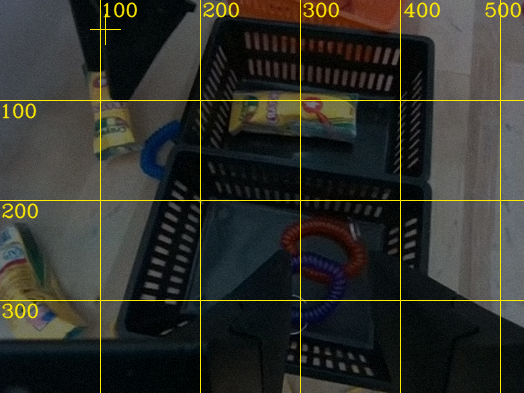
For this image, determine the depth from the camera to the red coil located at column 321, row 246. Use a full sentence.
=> The red coil located at column 321, row 246 has a depth from the camera of 9.4 in.
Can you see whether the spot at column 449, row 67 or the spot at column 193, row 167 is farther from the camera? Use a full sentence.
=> Depth comparison of the spot at column 449, row 67 and the spot at column 193, row 167: the farther is the spot at column 449, row 67.
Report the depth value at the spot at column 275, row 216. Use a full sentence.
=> Relative to the camera, the spot at column 275, row 216 sits at a depth of 9.9 in.
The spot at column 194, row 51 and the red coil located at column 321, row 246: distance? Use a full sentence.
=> A straight line from the spot at column 194, row 51 to the red coil located at column 321, row 246 would be 8.2 in long.
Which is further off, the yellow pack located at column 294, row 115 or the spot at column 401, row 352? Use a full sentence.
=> In this photo, of the yellow pack located at column 294, row 115 and the spot at column 401, row 352, the more distant one is the yellow pack located at column 294, row 115.
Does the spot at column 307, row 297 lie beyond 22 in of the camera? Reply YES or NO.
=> NO
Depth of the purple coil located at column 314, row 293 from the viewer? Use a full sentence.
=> In this image, the depth of the purple coil located at column 314, row 293 is roughly 9.0 in.
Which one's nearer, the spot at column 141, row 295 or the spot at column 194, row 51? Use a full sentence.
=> Comparing the spot at column 141, row 295 with the spot at column 194, row 51, the nearer to the camera is the spot at column 141, row 295.
